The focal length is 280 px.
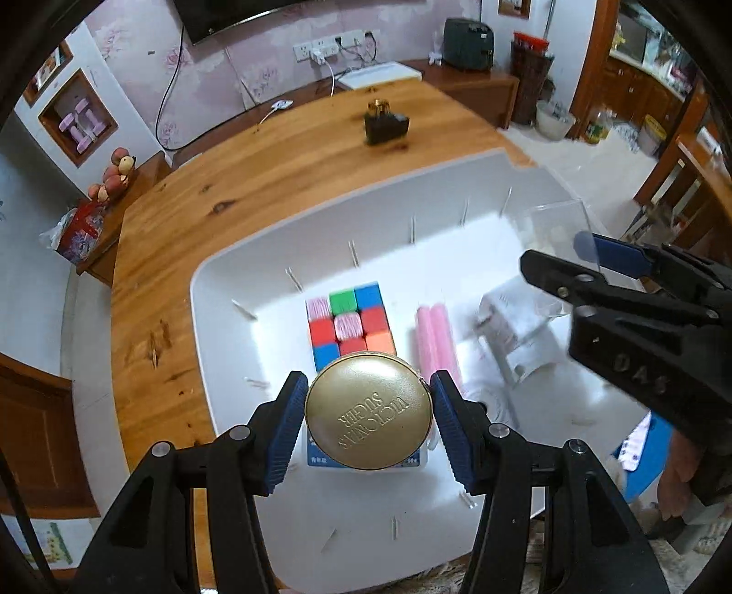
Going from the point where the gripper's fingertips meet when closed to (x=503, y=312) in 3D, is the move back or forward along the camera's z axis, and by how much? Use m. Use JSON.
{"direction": "forward", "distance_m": 0.052}

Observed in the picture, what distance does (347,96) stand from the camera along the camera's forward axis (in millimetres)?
408

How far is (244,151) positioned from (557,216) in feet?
1.451

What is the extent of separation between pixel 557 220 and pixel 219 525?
0.177 meters

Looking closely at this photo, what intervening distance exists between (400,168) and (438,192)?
0.392 ft

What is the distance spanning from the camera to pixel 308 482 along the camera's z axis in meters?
0.191

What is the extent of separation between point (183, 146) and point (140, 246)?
1.048 meters

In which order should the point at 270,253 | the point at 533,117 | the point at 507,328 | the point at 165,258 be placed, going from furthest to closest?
the point at 533,117 → the point at 165,258 → the point at 270,253 → the point at 507,328

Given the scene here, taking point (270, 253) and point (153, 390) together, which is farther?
point (153, 390)

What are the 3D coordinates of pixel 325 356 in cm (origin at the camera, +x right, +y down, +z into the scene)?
(-2.7, 3.3, 17.9)

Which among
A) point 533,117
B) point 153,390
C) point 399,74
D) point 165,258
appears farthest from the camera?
point 533,117

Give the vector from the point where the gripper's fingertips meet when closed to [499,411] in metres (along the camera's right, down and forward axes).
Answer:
(0.096, 0.041, 0.047)

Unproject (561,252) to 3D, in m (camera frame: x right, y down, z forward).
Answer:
(0.099, -0.027, 0.117)

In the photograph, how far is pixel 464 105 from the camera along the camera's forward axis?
1024 mm

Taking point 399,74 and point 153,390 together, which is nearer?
point 153,390

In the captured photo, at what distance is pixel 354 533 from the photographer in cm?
17.1

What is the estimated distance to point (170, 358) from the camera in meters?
0.249

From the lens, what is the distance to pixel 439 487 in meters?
0.180

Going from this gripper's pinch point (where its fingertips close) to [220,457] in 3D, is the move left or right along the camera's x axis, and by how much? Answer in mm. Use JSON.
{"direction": "left", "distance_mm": 40}

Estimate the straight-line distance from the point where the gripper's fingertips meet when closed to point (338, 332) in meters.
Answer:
0.059

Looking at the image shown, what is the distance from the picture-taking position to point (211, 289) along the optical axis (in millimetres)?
193

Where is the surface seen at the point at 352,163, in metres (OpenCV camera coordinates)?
(-0.017, -0.180, 0.323)

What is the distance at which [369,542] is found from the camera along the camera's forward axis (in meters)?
0.166

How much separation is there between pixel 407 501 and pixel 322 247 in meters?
0.215

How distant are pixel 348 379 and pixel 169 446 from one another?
69mm

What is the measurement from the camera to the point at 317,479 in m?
0.192
